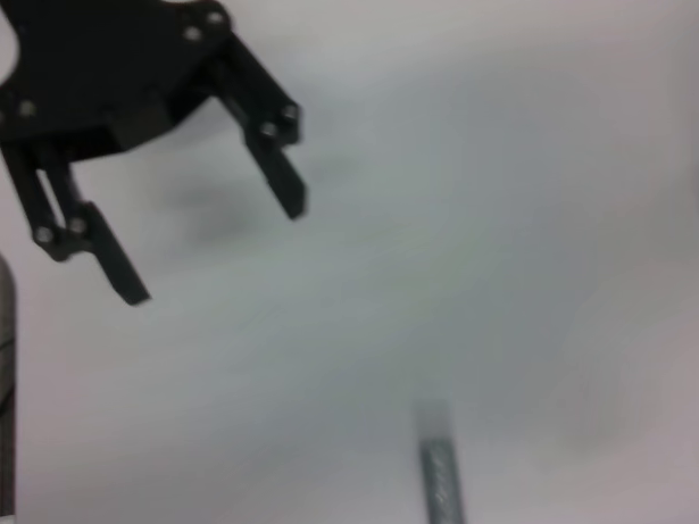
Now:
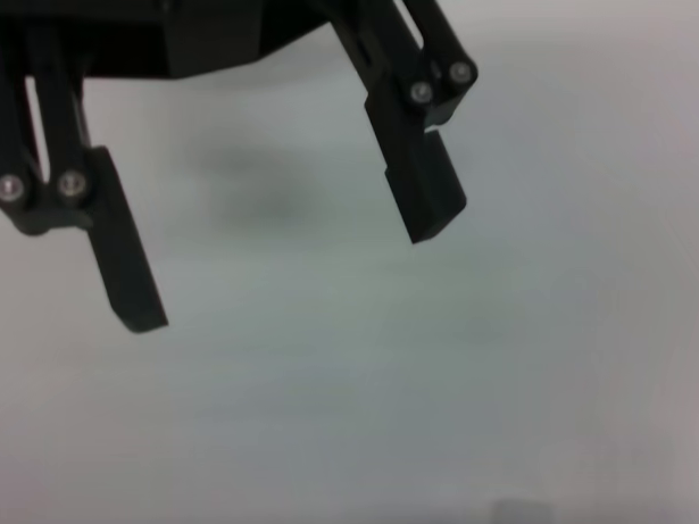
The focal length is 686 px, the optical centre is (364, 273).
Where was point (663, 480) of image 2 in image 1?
[514, 359]
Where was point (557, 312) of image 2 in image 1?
[430, 262]
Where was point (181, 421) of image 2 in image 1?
[184, 389]
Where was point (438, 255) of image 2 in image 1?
[343, 241]
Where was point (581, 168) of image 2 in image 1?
[436, 158]
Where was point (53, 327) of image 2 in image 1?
[87, 347]
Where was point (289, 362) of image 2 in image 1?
[250, 335]
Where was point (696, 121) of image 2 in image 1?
[515, 104]
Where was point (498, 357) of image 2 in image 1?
[393, 302]
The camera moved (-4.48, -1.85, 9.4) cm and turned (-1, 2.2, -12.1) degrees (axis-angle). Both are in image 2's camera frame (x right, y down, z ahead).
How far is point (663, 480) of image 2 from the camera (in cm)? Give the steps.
In image 1: (514, 359)
Lens distortion: small
Corrected for the turn = (514, 359) rotated by (1, -2.2, 12.1) degrees = (467, 373)
Shift in x = 467 - 663 = -196 px
Pixels from centre = 467 - 364 = 103 px
Depth = (focal length × move right - pixels from centre × move ahead) / shift = (686 × (-4.48) - 103 × 9.4) / (-196) = (-3073.28 - 968.2) / (-196) = -4041.48 / (-196) = 20.6 cm
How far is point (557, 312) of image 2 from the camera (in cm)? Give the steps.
In image 1: (430, 262)
Lens distortion: small
Corrected for the turn = (430, 262) rotated by (1, -2.2, 12.1) degrees = (406, 261)
Shift in x = 406 - 557 = -151 px
Pixels from centre = 406 - 364 = 42 px
Depth = (focal length × move right - pixels from centre × move ahead) / shift = (686 × (-4.48) - 42 × 9.4) / (-151) = (-3073.28 - 394.8) / (-151) = -3468.08 / (-151) = 23.0 cm
